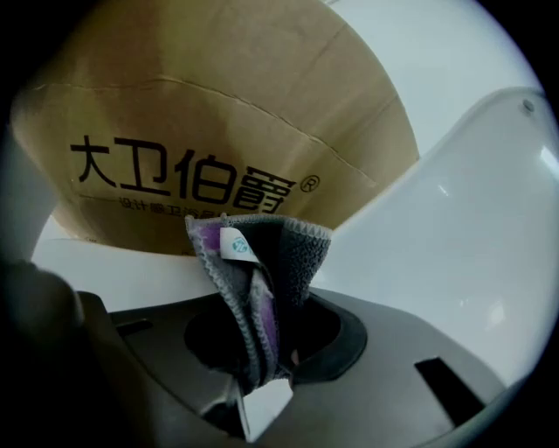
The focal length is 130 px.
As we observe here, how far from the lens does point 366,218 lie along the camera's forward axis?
307 millimetres

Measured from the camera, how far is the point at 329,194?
23.8 centimetres

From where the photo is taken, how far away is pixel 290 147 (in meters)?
0.15

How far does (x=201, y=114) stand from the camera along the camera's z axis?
9.8 cm

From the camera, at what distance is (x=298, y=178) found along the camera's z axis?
19.3 centimetres

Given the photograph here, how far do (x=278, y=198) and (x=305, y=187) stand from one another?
0.05m

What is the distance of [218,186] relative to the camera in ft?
0.56

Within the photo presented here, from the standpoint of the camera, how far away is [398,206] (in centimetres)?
24.3

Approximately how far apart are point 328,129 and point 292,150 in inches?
2.13

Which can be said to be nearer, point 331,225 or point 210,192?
point 210,192

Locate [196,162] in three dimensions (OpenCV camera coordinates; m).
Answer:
(-0.100, -0.073, 0.135)

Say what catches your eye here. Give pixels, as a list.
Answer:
- toilet seat [454, 236]
- cloth [263, 262]

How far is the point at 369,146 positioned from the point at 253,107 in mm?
172

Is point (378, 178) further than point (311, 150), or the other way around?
point (378, 178)

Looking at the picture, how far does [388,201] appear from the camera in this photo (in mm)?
264

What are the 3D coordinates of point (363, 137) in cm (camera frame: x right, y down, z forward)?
(12.0, -12.1, 14.9)

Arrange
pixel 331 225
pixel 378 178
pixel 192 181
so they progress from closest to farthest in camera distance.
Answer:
pixel 192 181
pixel 378 178
pixel 331 225

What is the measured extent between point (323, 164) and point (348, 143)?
46mm
